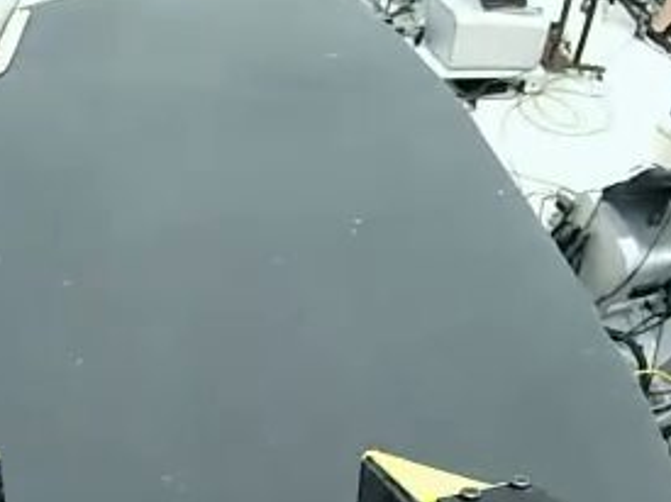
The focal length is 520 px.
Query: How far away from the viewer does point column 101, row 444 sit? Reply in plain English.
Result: Roughly 9.7 inches.
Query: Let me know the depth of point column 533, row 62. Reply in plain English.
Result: Approximately 74.7 inches.
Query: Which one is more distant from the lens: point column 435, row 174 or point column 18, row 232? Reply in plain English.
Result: The farther one is point column 435, row 174.
